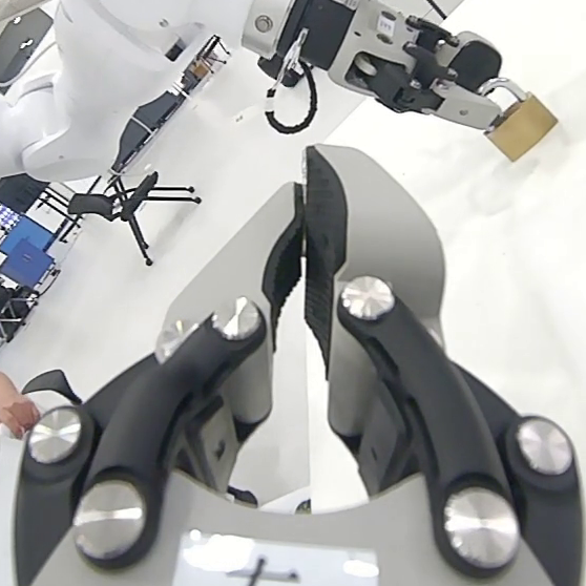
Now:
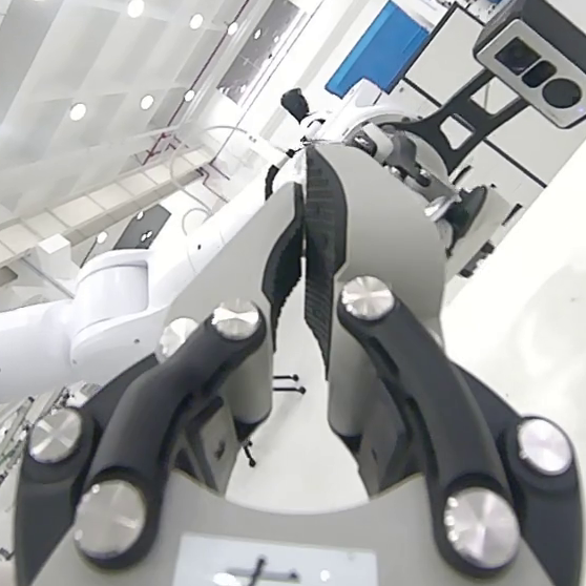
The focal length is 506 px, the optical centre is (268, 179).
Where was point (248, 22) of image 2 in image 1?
out of view
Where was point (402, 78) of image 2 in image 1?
out of view
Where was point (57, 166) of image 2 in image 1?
out of view
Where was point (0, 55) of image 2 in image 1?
out of view
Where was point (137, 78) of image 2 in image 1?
out of view
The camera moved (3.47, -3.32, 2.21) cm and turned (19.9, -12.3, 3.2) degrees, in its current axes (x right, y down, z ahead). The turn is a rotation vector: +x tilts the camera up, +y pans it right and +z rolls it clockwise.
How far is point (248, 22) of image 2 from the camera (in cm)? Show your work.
In image 1: out of view, so can't triangulate
Depth by eye ≈ 660.4 cm
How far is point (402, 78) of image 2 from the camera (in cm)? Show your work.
In image 1: out of view, so can't triangulate
Depth by eye ≈ 210.7 cm
